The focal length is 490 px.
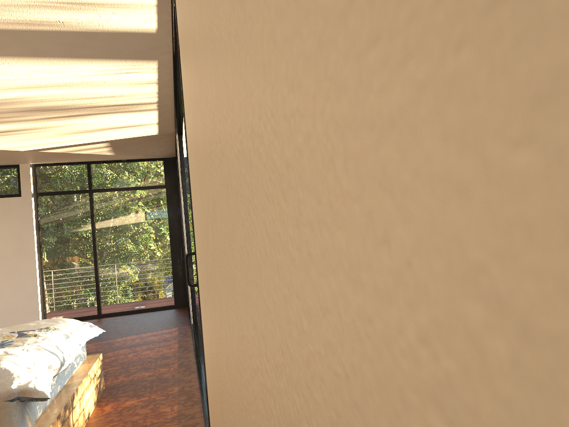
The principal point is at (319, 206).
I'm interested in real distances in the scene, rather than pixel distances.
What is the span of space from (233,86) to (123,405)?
3.51 m

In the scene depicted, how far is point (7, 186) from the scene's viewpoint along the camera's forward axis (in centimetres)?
747

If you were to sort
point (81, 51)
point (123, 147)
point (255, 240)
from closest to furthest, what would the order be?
point (255, 240) < point (81, 51) < point (123, 147)

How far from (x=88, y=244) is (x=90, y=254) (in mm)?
153

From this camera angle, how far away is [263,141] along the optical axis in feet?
0.86

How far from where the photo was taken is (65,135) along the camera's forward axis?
527 centimetres

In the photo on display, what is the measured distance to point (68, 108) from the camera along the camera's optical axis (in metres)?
4.40

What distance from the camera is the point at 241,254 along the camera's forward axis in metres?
0.39

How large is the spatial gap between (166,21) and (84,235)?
5561 millimetres

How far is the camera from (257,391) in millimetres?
360

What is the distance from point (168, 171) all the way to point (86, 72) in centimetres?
457

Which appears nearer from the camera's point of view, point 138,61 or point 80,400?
point 80,400

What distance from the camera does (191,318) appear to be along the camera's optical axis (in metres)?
6.28

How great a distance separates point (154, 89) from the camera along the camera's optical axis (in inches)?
175

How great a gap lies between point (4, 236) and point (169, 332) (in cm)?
344

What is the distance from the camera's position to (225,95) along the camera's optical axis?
41 cm

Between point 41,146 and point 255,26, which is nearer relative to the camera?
point 255,26

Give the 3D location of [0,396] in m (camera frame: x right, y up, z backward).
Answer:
(-1.36, -0.81, -2.10)

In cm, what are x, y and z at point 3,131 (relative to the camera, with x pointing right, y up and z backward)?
(-295, 70, -459)

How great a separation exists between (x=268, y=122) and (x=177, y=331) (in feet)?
20.0

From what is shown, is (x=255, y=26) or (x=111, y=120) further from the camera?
(x=111, y=120)

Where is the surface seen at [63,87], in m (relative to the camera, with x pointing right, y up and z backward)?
(-2.01, 0.93, -3.86)

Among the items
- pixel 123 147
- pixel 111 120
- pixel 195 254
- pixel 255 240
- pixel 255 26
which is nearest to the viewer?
pixel 255 26
